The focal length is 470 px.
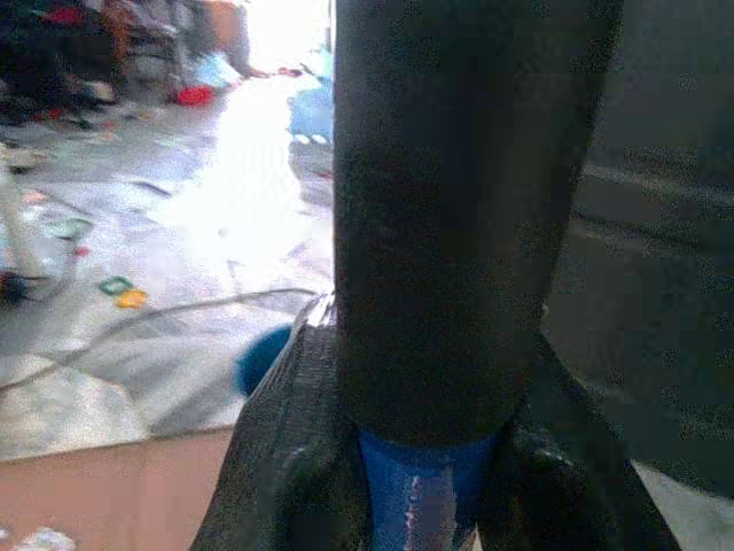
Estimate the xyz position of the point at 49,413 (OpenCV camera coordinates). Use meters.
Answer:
(-0.657, 0.306, 0.976)

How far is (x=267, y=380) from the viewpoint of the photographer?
6.9 cm

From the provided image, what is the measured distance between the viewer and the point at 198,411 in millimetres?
999

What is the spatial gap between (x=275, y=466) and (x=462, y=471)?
0.080 ft

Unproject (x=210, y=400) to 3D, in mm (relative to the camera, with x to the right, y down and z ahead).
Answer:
(-341, 292, 1026)

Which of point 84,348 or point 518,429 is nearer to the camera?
point 518,429

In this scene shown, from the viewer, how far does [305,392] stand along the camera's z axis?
0.205 ft

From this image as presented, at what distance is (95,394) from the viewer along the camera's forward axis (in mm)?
1022

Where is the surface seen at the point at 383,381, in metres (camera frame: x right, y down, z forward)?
(0.002, 0.014, 0.057)

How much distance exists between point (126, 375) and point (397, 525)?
3.819 feet

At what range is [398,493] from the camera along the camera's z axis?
6.3 centimetres

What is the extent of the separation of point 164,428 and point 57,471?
0.618 feet

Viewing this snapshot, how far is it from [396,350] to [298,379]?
17 millimetres

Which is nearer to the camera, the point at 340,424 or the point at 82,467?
the point at 340,424

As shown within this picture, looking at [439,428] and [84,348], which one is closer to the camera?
[439,428]

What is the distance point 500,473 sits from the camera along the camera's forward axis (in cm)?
6.1

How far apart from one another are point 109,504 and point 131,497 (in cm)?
3.5

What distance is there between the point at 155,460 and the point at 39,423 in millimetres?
269

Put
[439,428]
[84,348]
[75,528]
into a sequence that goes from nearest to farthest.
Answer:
1. [439,428]
2. [75,528]
3. [84,348]

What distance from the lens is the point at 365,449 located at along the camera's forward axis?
0.062 meters

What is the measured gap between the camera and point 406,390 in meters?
0.056

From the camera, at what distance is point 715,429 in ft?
2.816

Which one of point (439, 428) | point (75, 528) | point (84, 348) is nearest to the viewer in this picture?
point (439, 428)
